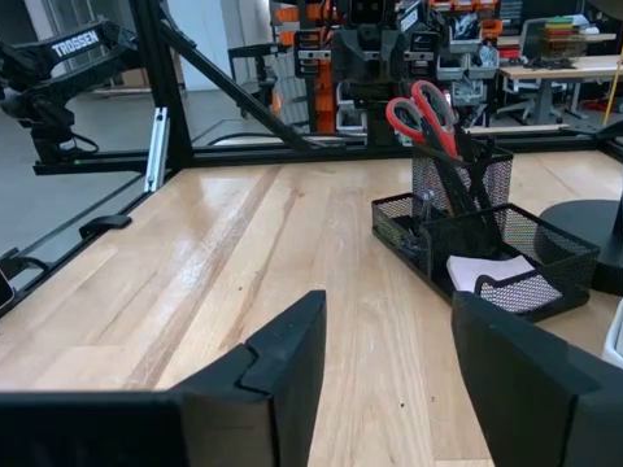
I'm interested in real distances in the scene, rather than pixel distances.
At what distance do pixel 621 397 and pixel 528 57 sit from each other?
106.35 inches

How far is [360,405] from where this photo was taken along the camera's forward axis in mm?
268

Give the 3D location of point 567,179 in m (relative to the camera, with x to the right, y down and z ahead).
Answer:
(0.362, -0.076, 0.559)

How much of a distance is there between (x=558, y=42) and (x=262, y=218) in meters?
2.54

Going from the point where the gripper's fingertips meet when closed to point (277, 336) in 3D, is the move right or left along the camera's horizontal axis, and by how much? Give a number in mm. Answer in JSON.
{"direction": "left", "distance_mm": 26}

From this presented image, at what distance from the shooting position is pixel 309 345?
3.16 inches

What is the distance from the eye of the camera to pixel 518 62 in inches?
86.42

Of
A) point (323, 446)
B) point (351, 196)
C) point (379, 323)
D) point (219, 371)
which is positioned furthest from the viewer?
point (351, 196)

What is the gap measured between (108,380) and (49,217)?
3.10m

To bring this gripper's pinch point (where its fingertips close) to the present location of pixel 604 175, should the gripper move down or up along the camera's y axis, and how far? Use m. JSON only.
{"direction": "up", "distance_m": 0.101}

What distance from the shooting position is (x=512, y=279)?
29.5 centimetres

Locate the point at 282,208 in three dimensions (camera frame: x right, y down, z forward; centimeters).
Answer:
(-3.7, -3.4, 56.6)

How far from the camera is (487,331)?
0.08 meters

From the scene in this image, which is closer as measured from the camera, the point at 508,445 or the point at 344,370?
the point at 508,445

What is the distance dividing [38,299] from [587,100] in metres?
4.90

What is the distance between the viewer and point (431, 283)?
1.215 ft

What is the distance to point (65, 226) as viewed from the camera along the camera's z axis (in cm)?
273.0

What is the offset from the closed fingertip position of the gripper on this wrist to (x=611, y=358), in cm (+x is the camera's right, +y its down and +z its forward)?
(16.5, 5.8, 13.4)

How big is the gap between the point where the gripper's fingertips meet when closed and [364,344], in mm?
221

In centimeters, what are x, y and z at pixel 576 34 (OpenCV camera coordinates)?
(153.4, -115.4, 228.2)

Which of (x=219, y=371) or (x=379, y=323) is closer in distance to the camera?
(x=219, y=371)

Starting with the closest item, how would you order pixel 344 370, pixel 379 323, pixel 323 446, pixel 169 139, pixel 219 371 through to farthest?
pixel 219 371, pixel 323 446, pixel 344 370, pixel 379 323, pixel 169 139

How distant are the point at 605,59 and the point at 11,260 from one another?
279.1 centimetres

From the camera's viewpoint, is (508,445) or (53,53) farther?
(53,53)

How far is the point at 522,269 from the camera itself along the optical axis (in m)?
0.36

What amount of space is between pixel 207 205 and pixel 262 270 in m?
0.21

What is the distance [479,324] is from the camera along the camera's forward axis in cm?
8.4
